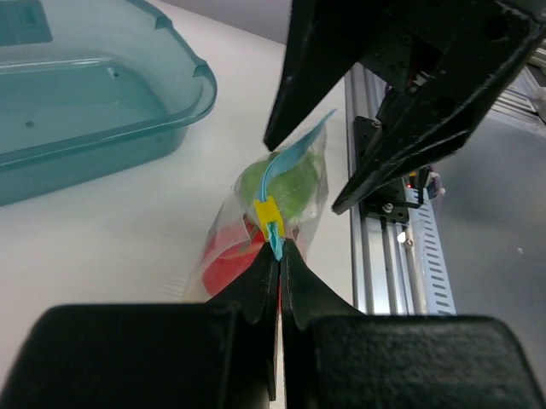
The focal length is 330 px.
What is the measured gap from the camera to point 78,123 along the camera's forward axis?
1.255 feet

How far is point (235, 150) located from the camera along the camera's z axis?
435mm

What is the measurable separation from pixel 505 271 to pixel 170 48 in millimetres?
536

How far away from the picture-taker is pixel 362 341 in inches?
1.25

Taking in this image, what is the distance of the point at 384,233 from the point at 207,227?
0.745ft

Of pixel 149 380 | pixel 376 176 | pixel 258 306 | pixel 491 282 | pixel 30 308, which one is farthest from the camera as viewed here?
pixel 491 282

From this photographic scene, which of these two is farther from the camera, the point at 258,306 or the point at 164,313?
the point at 258,306

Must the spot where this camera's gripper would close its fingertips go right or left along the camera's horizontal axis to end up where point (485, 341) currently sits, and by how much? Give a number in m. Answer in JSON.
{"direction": "right", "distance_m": 0.019}

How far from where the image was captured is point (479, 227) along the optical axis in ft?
1.623

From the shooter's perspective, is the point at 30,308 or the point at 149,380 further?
the point at 30,308

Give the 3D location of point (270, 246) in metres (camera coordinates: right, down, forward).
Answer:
(-0.003, 0.016, 0.129)

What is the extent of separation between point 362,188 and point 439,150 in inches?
2.01

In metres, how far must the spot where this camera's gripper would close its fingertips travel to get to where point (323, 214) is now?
0.278

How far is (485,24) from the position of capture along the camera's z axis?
10.7cm

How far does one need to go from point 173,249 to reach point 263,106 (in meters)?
0.274

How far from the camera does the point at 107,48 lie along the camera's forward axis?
0.446 metres

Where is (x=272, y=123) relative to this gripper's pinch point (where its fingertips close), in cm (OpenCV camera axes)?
(-0.4, -6.6, 4.5)

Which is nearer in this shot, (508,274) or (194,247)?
(194,247)

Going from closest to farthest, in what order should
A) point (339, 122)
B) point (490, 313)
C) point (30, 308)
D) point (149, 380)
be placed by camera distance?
1. point (149, 380)
2. point (30, 308)
3. point (490, 313)
4. point (339, 122)

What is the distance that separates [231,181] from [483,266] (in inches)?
14.07

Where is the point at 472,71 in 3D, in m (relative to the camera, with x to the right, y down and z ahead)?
(0.070, -0.048, 0.118)

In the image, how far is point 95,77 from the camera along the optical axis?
434mm

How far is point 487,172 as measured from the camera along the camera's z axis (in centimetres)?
58.8

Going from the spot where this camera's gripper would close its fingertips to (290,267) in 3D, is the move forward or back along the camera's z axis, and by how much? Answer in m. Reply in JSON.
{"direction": "back", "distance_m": 0.042}

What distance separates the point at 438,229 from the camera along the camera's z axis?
466mm

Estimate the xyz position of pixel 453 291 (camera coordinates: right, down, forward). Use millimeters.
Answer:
(218, 107, 408)

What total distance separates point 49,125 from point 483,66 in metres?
0.417
